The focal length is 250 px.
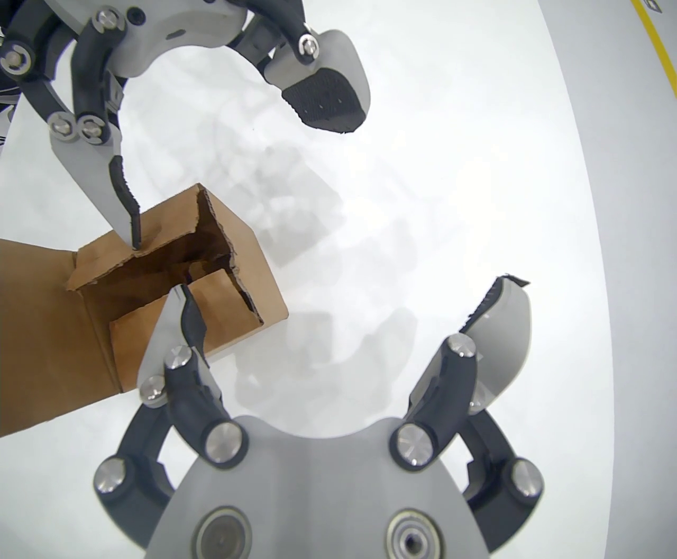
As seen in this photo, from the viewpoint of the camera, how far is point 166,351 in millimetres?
82

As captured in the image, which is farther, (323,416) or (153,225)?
(323,416)

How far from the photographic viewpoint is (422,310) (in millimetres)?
202

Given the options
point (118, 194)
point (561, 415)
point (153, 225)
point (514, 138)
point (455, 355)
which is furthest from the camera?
point (514, 138)

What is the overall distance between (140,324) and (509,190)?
0.288m

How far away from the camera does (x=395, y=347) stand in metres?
0.198

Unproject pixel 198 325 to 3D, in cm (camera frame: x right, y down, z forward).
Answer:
(-5.3, 2.2, 10.5)

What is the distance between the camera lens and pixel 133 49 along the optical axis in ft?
0.322

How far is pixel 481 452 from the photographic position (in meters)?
0.070

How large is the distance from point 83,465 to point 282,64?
32.4 cm

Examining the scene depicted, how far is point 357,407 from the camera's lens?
0.193 m

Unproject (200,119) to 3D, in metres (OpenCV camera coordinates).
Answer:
(-0.118, -0.142, 0.234)

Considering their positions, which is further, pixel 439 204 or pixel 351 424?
pixel 439 204

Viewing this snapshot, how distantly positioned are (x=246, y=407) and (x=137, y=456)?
0.140 m

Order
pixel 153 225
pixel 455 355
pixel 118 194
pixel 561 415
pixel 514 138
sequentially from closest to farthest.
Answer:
pixel 455 355 < pixel 118 194 < pixel 153 225 < pixel 561 415 < pixel 514 138

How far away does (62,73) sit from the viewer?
251 mm

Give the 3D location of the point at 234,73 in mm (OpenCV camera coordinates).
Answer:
(-89, -191, 240)

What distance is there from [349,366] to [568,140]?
0.939 ft

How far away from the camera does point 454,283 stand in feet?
0.668

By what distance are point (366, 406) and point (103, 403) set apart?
21.0cm

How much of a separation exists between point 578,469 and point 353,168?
30.5 cm

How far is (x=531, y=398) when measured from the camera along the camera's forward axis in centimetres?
18.8

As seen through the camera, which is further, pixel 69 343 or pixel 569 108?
pixel 569 108
